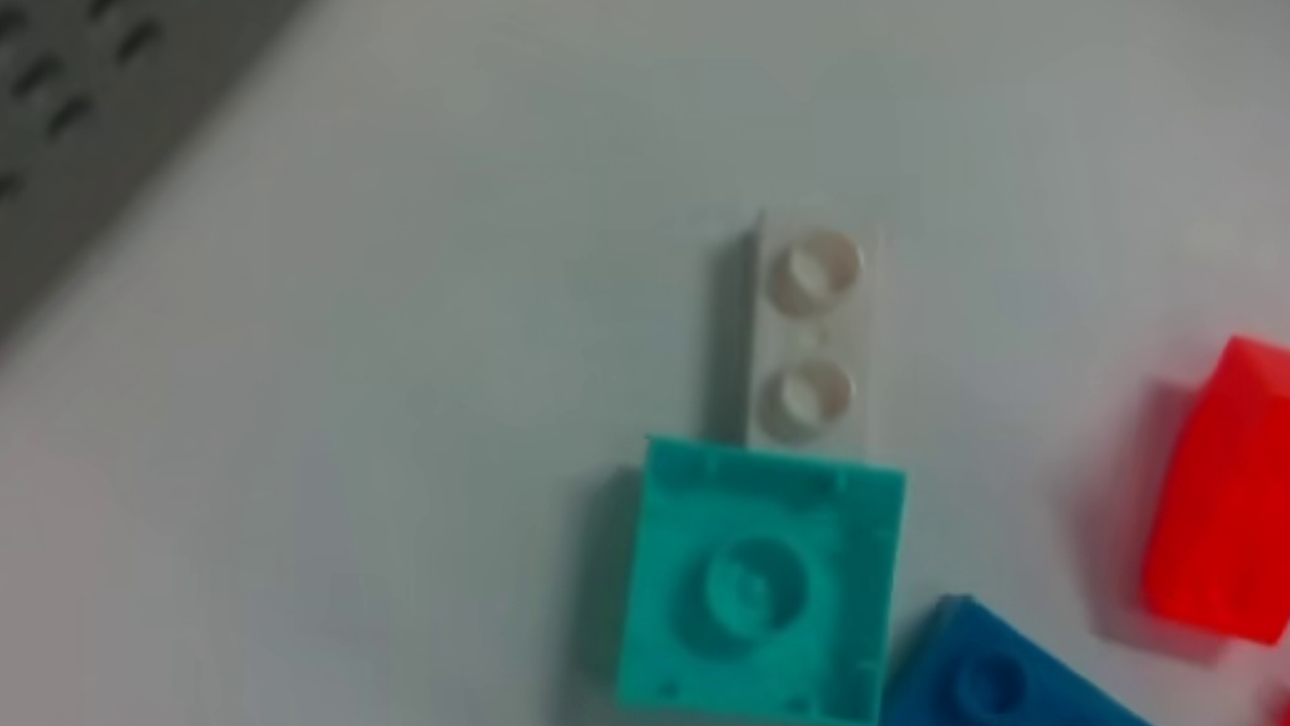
If a curtain were drawn across the photo starting from the right edge, would the red sloped block seen at (1283, 440) be hidden before the centre is?
Yes.

Sliding the camera sideways to get the red sloped block seen at (1283, 440) out of the shot quickest, which way should it move, left or right?
Left.

